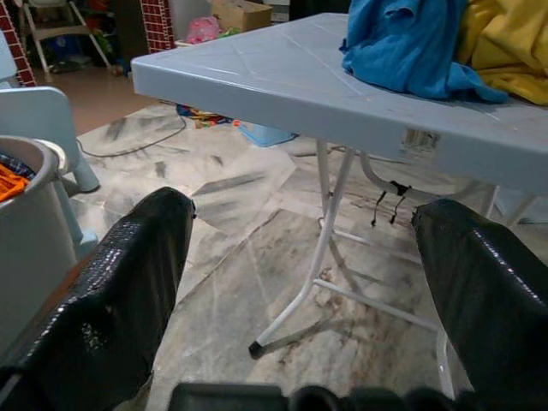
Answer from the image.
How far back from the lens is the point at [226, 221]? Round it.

Estimated at 52 in.

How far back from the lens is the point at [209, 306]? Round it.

Estimated at 40 in.

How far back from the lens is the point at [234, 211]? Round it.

Estimated at 54 in.

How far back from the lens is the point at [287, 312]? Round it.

Estimated at 36 in.

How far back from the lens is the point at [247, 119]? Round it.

Estimated at 16 in.

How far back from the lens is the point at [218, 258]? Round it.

Estimated at 46 in.

